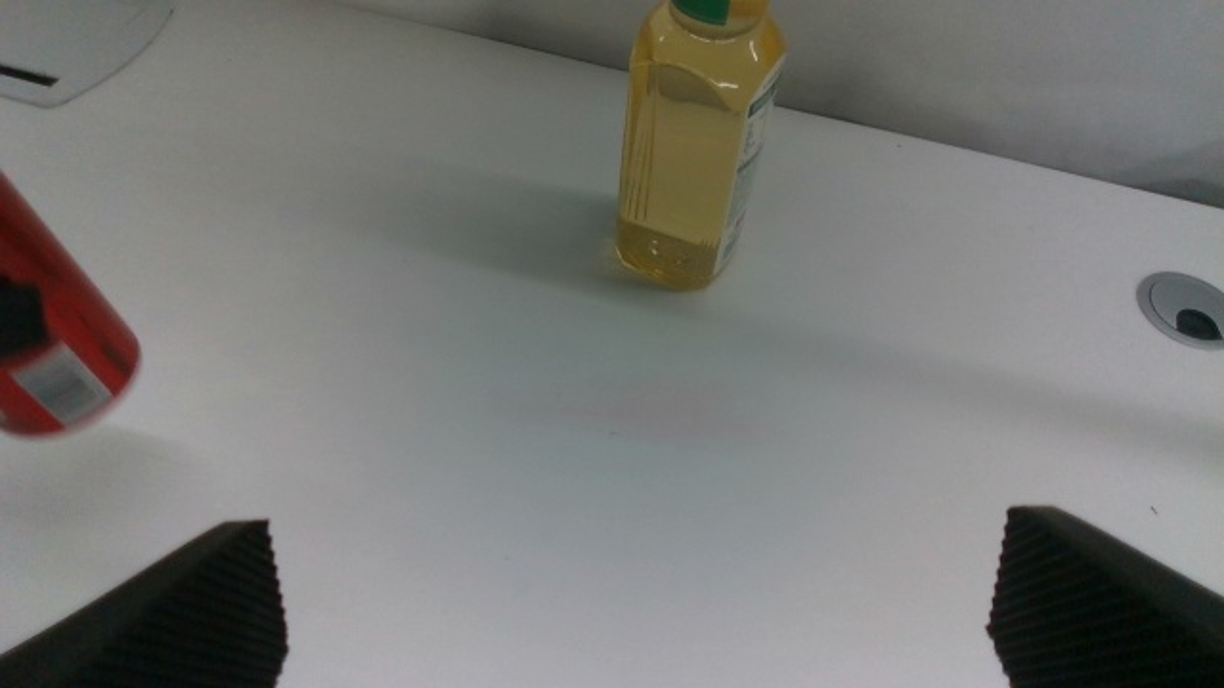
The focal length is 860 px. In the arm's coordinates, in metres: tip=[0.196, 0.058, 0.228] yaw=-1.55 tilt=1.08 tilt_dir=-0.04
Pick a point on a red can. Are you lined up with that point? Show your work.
Red can: at (69, 350)
Where the gripper would land if lowered vertically: below the picture
Error right in the picture ≈ -0.173 m
Error up in the picture ≈ 0.133 m
Picture right, in the arm's axes = (cos(yaw), sin(yaw)) = (cos(-1.55), sin(-1.55)) = (0.021, -1.000)
Picture up, in the arm's axes = (-sin(yaw), cos(yaw)) = (1.000, 0.021)
Move = error right × picture right + error up × picture up = -0.173 × (0.021, -1.000) + 0.133 × (1.000, 0.021) = (0.129, 0.176) m
New position = tip + move = (0.196, 0.058) + (0.129, 0.176) = (0.325, 0.234) m
Distance to move = √(0.129² + 0.176²) = 0.218 m
Lined up (within 0.02 m)? 0.218 ≥ 0.02, so no
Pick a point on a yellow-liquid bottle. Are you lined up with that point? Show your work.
Yellow-liquid bottle: at (712, 46)
Where the gripper would land if lowered vertically: below the picture
Error right in the picture ≈ 0.042 m
Error up in the picture ≈ 0.270 m
Picture right, in the arm's axes = (cos(yaw), sin(yaw)) = (cos(-1.55), sin(-1.55)) = (0.021, -1.000)
Picture up, in the arm's axes = (-sin(yaw), cos(yaw)) = (1.000, 0.021)
Move = error right × picture right + error up × picture up = 0.042 × (0.021, -1.000) + 0.270 × (1.000, 0.021) = (0.271, -0.036) m
New position = tip + move = (0.196, 0.058) + (0.271, -0.036) = (0.467, 0.022) m
Distance to move = √(0.271² + (-0.036)²) = 0.273 m
Lined up (within 0.02 m)? 0.273 ≥ 0.02, so no
